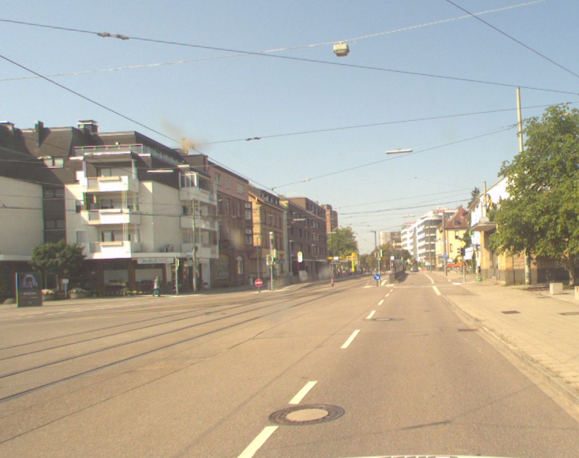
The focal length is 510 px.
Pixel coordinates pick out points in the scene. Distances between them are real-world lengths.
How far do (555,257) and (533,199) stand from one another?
5.00 metres

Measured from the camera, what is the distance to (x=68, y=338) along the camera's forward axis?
16.2 meters

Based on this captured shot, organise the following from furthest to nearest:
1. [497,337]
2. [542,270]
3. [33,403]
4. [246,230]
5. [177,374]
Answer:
1. [246,230]
2. [542,270]
3. [497,337]
4. [177,374]
5. [33,403]

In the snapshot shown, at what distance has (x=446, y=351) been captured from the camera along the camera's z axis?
8933 millimetres

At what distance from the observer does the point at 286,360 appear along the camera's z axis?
9127 millimetres

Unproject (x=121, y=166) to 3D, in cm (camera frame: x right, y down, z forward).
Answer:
(-1399, -529, 5026)

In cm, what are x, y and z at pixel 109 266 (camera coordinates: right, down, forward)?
(-1540, 355, 5095)

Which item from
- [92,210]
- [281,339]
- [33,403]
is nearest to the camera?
[33,403]

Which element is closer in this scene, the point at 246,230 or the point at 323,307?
the point at 323,307

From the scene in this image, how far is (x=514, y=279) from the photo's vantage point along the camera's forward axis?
29862mm

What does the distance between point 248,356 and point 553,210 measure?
18414 millimetres

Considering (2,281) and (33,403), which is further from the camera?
(2,281)

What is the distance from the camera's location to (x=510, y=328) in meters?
10.9

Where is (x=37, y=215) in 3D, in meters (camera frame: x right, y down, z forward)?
(-21.10, -0.92, 51.41)

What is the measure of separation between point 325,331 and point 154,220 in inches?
1520

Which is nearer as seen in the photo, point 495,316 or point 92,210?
point 495,316

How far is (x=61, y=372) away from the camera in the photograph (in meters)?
10.2

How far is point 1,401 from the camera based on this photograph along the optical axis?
7.95 metres

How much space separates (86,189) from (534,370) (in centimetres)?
4686

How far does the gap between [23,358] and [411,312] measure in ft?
36.0

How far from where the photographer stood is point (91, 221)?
160 feet

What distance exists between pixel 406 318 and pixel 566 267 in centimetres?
1971

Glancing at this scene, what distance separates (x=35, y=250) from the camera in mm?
45283
